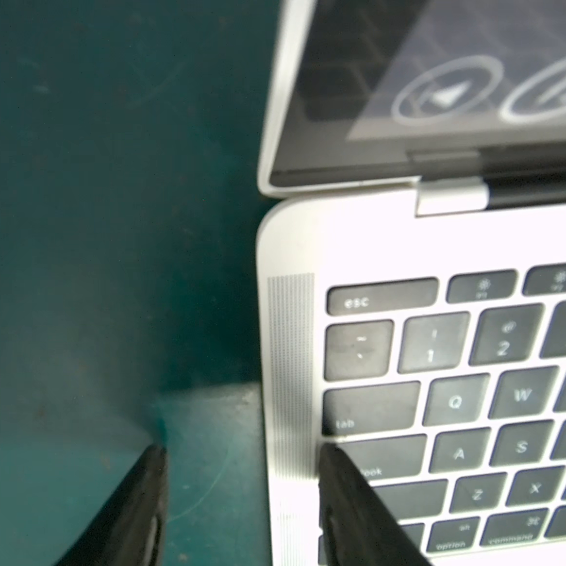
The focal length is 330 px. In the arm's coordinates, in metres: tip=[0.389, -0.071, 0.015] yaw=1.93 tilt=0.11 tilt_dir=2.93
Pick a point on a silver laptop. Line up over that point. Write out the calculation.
Silver laptop: pixel (487, 241)
Where the gripper would land: (243, 447)
Error right in the image ≈ 0.056 m
Error up in the image ≈ 0.062 m
Image right, in the arm's axes = (cos(yaw), sin(yaw)) = (cos(1.93), sin(1.93)) = (-0.352, 0.936)
Image up, in the arm's axes = (-sin(yaw), cos(yaw)) = (-0.936, -0.352)
Move = error right × image right + error up × image up = 0.056 × (-0.352, 0.936) + 0.062 × (-0.936, -0.352) = (-0.078, 0.031) m
Target = tip + move = (0.389, -0.071) + (-0.078, 0.031) = (0.311, -0.040) m
Distance to move = √((-0.078)² + 0.031²) = 0.084 m
Lined up already (within 0.02 m)? 0.084 ≥ 0.02, so no
